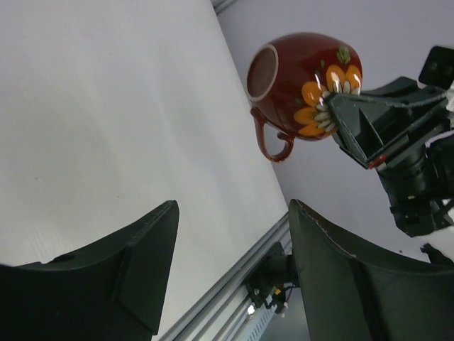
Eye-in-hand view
> What forward distance along the gripper's pointing direction separates the fingertips from the small dark red mug at (300, 67)? Roughly is fine.
About 15 cm.
> Does the small dark red mug at (300, 67) lie left or right of the jaws?
My answer: right.
